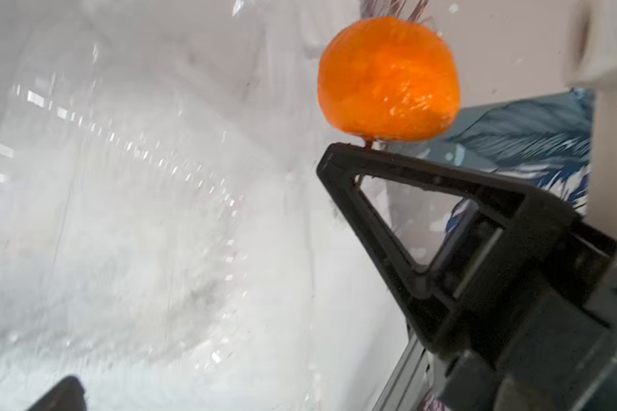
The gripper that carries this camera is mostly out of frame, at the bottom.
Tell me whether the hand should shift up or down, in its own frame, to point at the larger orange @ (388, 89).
up
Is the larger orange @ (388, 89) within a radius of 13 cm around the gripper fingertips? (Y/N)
Y
